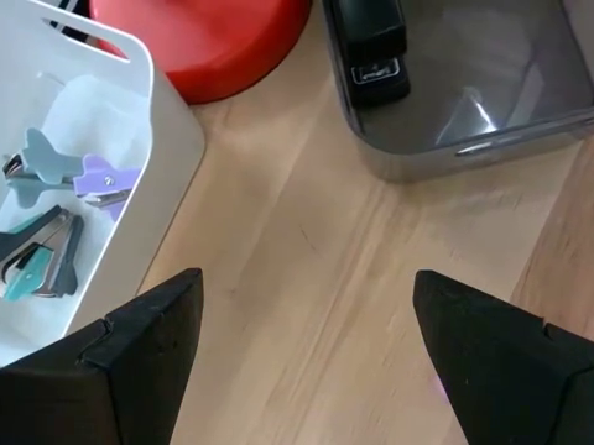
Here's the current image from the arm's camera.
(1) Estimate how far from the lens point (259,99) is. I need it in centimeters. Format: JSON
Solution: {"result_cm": 25.3}
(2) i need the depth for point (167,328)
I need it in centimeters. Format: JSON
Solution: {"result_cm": 7.9}
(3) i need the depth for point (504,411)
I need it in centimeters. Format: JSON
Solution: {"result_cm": 7.4}
